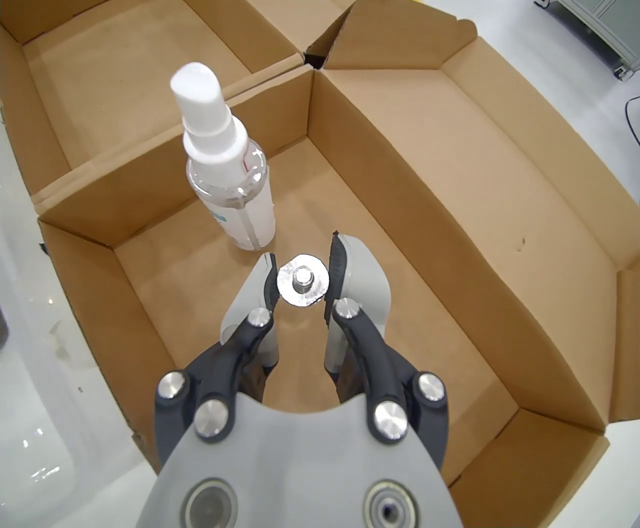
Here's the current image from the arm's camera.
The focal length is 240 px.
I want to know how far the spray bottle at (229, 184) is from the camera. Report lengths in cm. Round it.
Roughly 11 cm

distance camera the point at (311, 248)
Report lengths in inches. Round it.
Roughly 8 in

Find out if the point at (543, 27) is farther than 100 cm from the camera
Yes

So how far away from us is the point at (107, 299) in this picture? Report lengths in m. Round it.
Roughly 0.15 m

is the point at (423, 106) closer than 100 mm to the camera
No

